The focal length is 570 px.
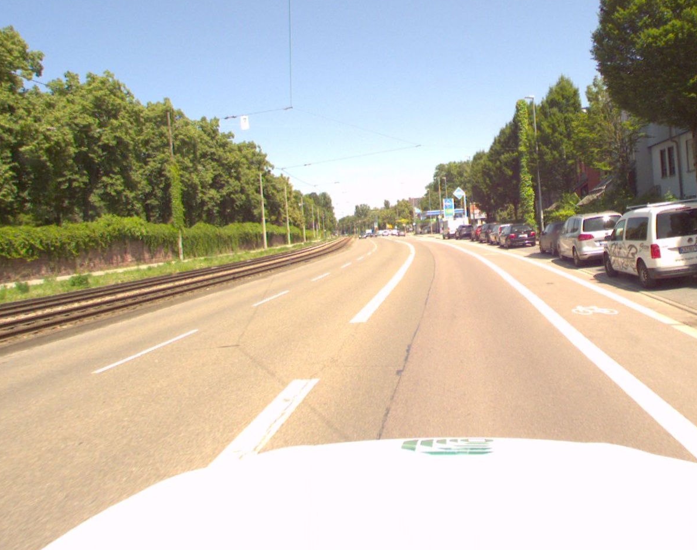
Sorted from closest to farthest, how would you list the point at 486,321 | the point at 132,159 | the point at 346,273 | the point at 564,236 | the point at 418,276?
the point at 486,321, the point at 418,276, the point at 564,236, the point at 346,273, the point at 132,159

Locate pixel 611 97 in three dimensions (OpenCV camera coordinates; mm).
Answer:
(10026, -6630, 19814)

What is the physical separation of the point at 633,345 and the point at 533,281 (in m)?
7.82

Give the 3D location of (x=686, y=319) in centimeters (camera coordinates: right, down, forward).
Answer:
(547, 73, 851)

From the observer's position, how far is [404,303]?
460 inches

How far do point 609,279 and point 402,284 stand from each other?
550 centimetres

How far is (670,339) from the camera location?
7141 millimetres

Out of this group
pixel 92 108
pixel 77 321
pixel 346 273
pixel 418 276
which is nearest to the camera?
pixel 77 321

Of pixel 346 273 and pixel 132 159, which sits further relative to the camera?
pixel 132 159

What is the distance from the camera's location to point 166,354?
8.93 m

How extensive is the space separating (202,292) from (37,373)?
11.4 m

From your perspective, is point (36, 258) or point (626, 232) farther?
point (36, 258)

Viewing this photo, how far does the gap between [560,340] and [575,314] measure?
2133mm

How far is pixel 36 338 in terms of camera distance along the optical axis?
1255 centimetres

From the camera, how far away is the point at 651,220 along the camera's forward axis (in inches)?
450

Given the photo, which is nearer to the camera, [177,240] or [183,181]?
[177,240]

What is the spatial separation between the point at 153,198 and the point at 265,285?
42019 mm

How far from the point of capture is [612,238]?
45.8ft

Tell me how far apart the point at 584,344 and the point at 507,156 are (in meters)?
43.1

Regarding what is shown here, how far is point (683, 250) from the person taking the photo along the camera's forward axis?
440 inches

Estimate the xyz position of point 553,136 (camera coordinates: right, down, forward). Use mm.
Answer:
(14099, -9310, 36516)

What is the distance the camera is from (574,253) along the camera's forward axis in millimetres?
18345

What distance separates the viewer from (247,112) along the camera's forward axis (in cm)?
2066
